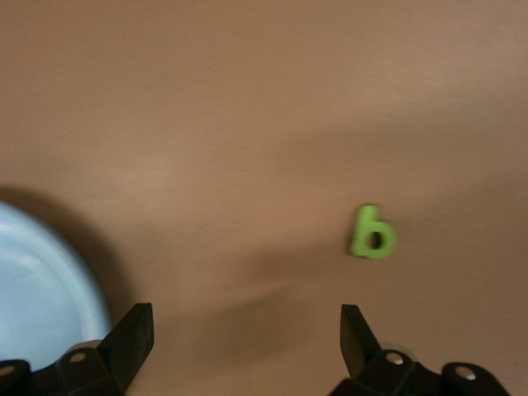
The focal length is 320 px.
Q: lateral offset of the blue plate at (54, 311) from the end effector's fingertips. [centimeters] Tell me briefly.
Estimate: 13.8 centimetres left.

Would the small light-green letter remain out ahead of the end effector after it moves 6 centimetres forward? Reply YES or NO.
NO

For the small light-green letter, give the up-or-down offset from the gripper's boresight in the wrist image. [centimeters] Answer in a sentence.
Nudge it 4.3 centimetres up.

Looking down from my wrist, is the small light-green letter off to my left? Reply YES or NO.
NO

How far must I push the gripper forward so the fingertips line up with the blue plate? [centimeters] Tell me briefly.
5.6 centimetres forward.

